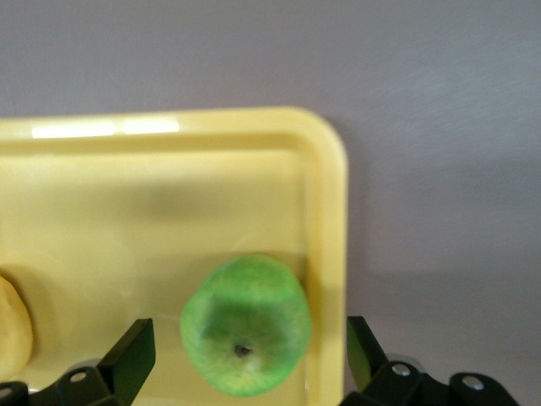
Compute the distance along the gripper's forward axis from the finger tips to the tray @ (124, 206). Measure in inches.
3.4 inches.
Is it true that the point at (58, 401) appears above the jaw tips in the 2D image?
No.
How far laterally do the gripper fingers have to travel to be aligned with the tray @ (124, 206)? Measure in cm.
9.8 centimetres left to line up with the tray @ (124, 206).
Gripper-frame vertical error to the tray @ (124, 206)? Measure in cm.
In gripper coordinates, the vertical correction needed to align with the tray @ (124, 206) is 4.8 centimetres up.
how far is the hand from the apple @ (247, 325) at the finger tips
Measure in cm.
About 0.5 centimetres.
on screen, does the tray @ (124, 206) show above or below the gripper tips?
The tray @ (124, 206) appears above the gripper tips in the image.
